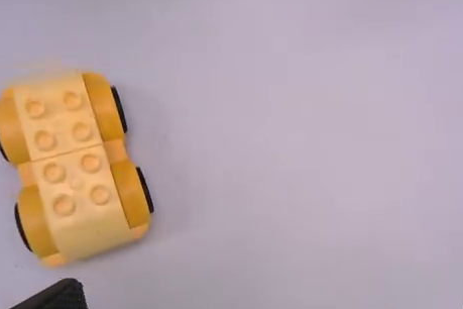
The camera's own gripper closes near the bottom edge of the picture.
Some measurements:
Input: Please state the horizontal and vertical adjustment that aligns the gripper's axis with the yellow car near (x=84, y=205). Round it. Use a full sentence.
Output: To center the yellow car near (x=84, y=205) on the tool axis, the gripper moves 3 inches to the left and 1 inch down.
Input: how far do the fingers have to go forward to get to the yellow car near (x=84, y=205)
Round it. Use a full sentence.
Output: The remaining forward travel before the fingers are even with the yellow car near (x=84, y=205) is 3 inches.
